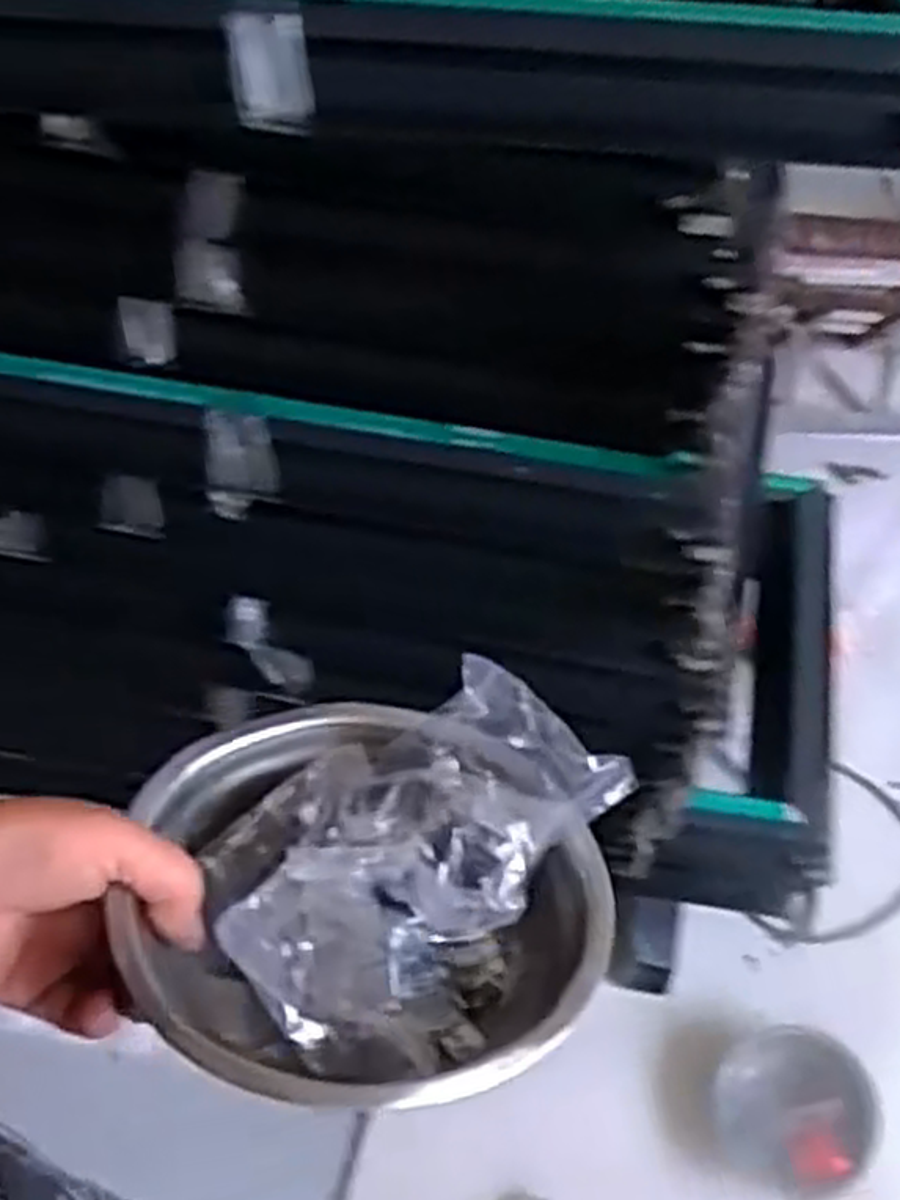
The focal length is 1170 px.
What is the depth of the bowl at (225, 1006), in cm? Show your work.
Opposite edges: (106, 904), (615, 904)
Real size ≈ 19.5 cm
Apparent size = 615 - 106 = 509 px
Distance from the camera = focal length × real size / apparent size = 1170 × 19.5 / 509 = 44.8 cm
